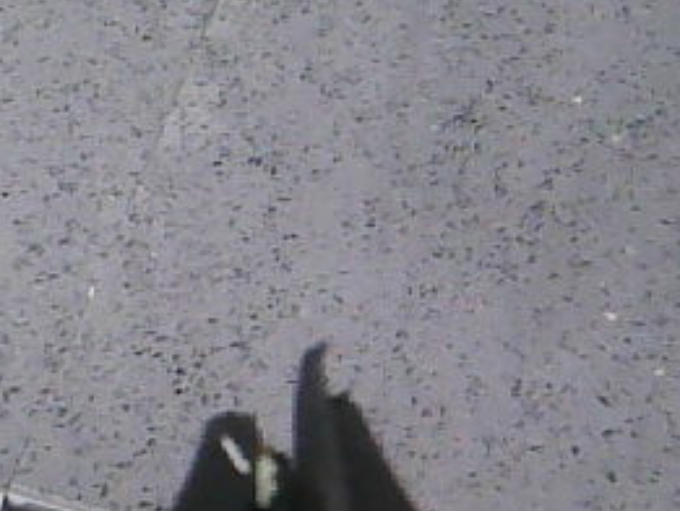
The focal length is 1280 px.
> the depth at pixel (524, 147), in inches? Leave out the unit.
14.7
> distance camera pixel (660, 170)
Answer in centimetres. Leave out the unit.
37.1
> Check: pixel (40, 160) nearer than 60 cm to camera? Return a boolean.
True
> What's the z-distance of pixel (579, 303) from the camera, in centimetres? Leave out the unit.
34.4
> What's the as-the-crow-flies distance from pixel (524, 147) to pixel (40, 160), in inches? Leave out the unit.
5.5
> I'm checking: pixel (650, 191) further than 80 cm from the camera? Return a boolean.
False
